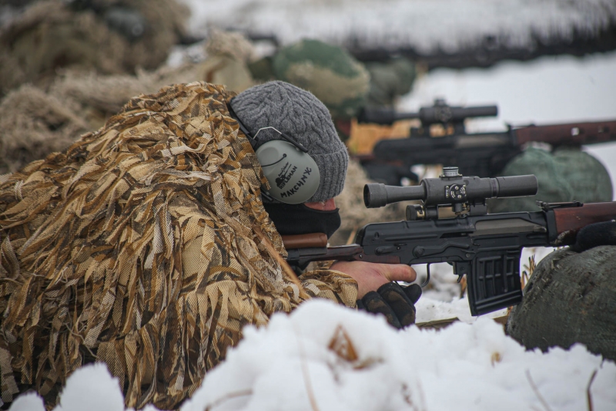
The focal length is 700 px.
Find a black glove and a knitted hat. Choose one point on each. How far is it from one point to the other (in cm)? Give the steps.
Black glove: pixel (393, 303), depth: about 135.5 cm
Knitted hat: pixel (299, 127), depth: about 136.7 cm
Gap in the image plane: about 38.6 cm
Depth gap = 136.7 - 135.5 = 1.2 cm
Distance = sqrt(gap in the image plane^2 + depth gap^2) = sqrt(38.6^2 + 1.2^2) = 38.6 cm
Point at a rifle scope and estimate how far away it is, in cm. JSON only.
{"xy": [451, 189], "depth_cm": 146.1}
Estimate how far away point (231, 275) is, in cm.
116.2
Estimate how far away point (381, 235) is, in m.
1.514
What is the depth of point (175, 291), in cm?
114.8
